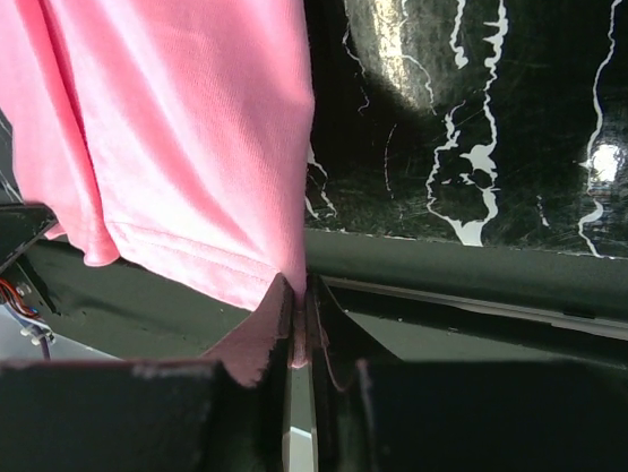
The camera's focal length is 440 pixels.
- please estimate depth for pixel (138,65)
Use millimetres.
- 171 millimetres
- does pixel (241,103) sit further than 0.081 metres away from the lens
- yes
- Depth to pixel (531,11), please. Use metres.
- 0.112 metres
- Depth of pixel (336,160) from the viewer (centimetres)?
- 16.7 centimetres
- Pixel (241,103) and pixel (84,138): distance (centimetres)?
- 11.6 centimetres
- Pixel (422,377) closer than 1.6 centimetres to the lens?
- no
